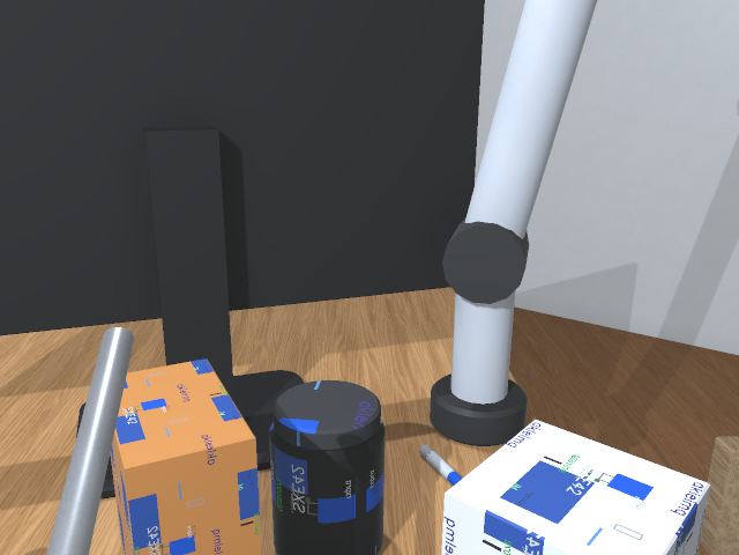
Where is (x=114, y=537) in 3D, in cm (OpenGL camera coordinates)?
(-18.7, -19.0, -50.4)

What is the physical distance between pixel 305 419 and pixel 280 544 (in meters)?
0.098

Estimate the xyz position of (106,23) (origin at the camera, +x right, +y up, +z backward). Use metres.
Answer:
(-0.198, 0.191, -0.518)

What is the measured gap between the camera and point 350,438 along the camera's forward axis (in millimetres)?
436

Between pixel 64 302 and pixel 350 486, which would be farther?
pixel 64 302

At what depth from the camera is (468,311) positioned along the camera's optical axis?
1.990 ft

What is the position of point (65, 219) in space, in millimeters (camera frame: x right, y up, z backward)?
(-243, 47, -549)

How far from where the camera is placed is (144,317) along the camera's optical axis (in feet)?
1.948

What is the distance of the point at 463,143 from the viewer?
642 mm

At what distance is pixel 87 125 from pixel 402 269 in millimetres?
302

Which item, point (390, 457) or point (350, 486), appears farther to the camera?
point (390, 457)

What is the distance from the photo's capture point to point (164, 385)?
0.382 metres

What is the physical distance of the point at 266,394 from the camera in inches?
27.27

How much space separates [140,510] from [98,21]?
1.220ft

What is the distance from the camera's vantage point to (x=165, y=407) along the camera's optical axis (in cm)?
35.9

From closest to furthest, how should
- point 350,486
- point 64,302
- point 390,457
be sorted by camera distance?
point 350,486 → point 64,302 → point 390,457

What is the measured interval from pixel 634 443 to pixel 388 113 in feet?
5.486

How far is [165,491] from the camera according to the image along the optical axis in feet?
1.048

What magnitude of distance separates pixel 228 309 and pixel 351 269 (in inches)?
4.84

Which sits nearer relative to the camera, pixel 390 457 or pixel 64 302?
pixel 64 302

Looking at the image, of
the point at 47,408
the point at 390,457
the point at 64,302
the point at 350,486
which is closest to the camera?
the point at 350,486

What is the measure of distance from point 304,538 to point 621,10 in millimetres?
2505

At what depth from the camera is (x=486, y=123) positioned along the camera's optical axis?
287.2 centimetres
